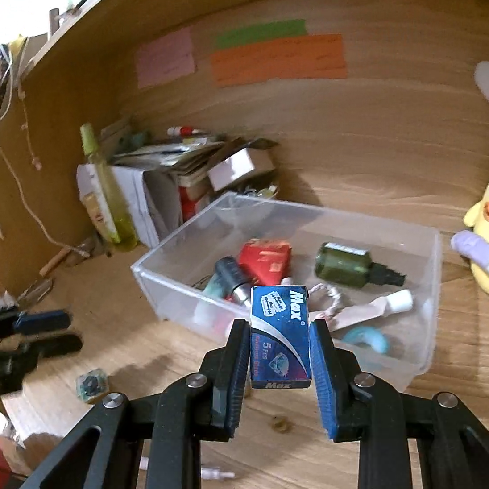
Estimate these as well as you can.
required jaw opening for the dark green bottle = 1.6 inches.
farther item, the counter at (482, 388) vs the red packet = The red packet.
